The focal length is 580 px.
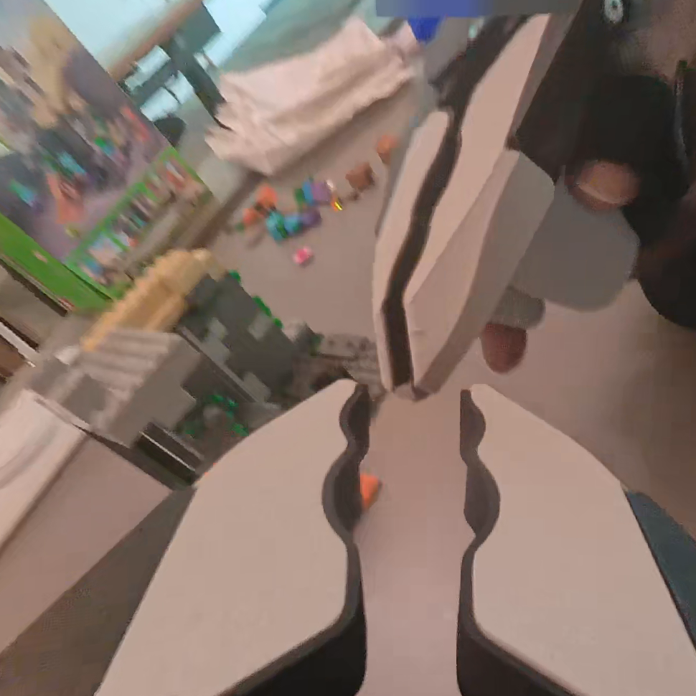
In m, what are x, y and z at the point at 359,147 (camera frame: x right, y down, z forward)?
(0.017, -0.179, 0.573)

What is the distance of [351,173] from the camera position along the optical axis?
19.58 inches

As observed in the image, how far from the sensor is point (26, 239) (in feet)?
1.95

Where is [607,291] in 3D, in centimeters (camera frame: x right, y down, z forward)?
(7.3, -1.5, 15.5)

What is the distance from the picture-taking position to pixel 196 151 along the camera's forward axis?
363.4 centimetres

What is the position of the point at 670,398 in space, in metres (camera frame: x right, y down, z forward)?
(0.128, 0.021, 0.213)

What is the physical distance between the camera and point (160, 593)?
0.07 m

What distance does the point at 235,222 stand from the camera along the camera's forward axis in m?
0.62

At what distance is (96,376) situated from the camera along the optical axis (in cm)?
27.0

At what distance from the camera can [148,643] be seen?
0.220 ft

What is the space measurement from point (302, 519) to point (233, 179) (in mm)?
673

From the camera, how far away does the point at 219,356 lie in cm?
33.7

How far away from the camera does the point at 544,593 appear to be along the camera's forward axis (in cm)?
6.9
